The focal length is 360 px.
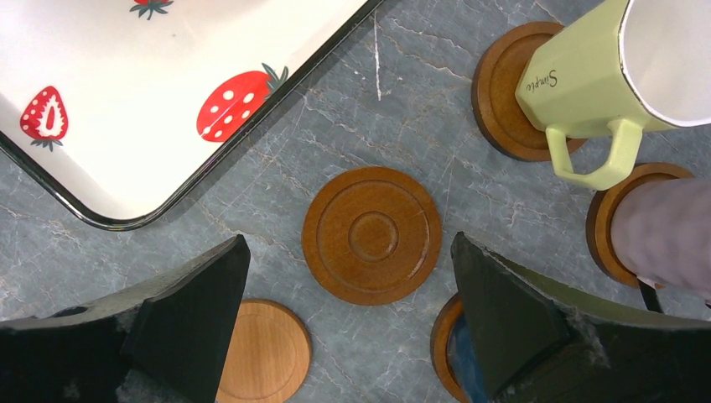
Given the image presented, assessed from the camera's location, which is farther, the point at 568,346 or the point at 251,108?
the point at 251,108

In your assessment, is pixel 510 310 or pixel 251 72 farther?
pixel 251 72

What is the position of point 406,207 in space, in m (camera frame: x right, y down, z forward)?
(0.041, 0.004, 0.284)

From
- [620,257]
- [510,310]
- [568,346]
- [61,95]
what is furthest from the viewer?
[620,257]

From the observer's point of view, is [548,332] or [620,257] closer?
[548,332]

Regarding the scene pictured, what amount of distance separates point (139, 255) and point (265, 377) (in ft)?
0.446

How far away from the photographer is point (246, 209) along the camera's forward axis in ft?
0.923

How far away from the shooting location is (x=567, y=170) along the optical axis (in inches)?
9.03

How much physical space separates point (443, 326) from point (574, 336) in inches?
9.48

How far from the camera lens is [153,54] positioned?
0.264 m

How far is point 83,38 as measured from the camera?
0.847ft

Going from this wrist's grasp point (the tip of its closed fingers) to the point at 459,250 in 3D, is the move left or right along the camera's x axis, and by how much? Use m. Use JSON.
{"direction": "right", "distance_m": 0.043}

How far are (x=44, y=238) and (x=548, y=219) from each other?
39.9 cm

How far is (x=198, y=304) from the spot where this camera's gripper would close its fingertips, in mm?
65

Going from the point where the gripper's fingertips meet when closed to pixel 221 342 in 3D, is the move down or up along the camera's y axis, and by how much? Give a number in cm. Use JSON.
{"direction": "down", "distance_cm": 2.9}

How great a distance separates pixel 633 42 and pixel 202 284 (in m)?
0.291

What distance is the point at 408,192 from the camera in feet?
0.930

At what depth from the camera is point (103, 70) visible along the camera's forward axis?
0.261 meters

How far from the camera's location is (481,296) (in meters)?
0.117

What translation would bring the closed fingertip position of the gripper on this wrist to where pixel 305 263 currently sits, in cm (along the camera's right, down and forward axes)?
(-3.7, 3.1, 13.9)

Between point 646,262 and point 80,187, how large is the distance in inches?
16.66

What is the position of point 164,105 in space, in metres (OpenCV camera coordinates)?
(-0.140, -0.072, 0.267)

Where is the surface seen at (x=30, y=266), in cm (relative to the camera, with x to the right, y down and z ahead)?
(-24.2, 4.8, 26.9)

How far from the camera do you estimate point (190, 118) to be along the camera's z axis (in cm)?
26.9

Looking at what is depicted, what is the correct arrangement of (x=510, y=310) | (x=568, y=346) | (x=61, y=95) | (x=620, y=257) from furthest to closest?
(x=620, y=257)
(x=61, y=95)
(x=510, y=310)
(x=568, y=346)

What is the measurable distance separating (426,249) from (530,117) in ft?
0.420

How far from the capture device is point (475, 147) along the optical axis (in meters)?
0.296
